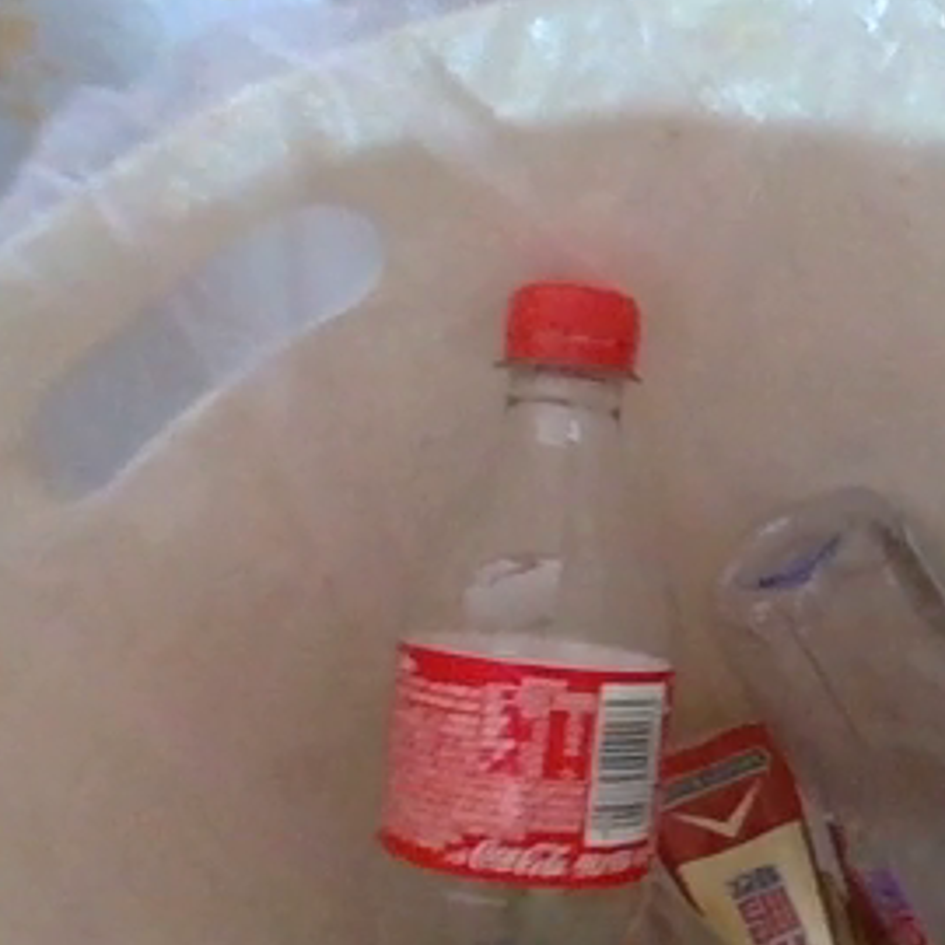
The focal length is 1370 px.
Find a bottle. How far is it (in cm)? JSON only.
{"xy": [530, 673], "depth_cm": 27.9}
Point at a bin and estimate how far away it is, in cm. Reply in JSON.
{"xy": [15, 722], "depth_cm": 25.5}
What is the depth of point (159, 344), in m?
0.28
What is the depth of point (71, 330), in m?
0.26
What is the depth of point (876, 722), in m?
0.35
